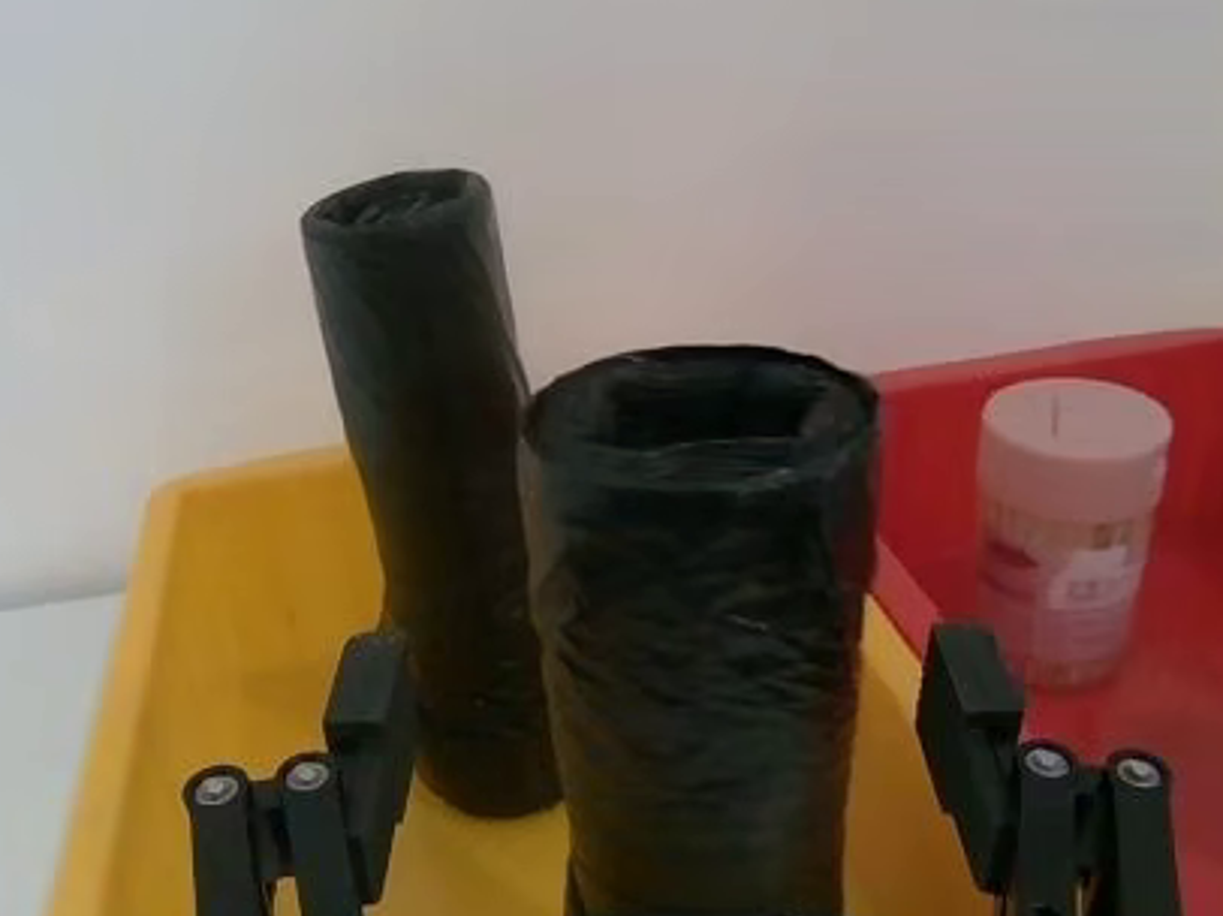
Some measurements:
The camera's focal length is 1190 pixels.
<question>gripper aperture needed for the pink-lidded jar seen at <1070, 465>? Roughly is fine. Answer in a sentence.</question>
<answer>To grasp the pink-lidded jar seen at <1070, 465>, the gripper must open about 5 cm.</answer>
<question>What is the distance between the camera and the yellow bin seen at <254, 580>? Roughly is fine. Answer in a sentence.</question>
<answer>The photo places the yellow bin seen at <254, 580> at a depth of 36 cm.</answer>
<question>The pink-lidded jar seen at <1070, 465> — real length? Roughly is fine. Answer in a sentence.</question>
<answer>The longest visible dimension of the pink-lidded jar seen at <1070, 465> is 9 cm.</answer>
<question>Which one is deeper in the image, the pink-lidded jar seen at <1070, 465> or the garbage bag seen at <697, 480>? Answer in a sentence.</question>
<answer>Measured from the camera, the farther of the garbage bag seen at <697, 480> and the pink-lidded jar seen at <1070, 465> is the pink-lidded jar.</answer>
